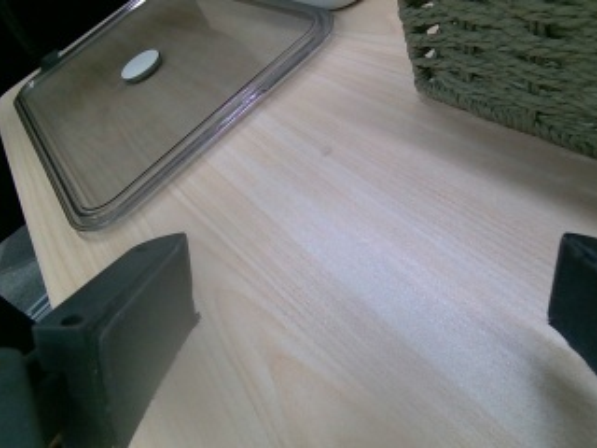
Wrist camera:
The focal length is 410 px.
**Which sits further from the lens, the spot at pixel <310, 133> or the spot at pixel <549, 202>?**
spot at pixel <310, 133>

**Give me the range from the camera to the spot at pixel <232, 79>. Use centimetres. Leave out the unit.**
27.2

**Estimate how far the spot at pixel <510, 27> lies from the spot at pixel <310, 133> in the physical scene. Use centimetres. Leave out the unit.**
10.5

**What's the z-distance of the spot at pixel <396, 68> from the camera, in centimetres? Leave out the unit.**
21.0

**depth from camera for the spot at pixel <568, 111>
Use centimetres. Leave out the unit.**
13.1

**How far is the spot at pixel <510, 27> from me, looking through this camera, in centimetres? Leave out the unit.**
12.7

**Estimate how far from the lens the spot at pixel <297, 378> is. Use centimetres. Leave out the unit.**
13.9

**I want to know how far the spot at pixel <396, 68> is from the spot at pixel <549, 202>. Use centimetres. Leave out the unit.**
11.3

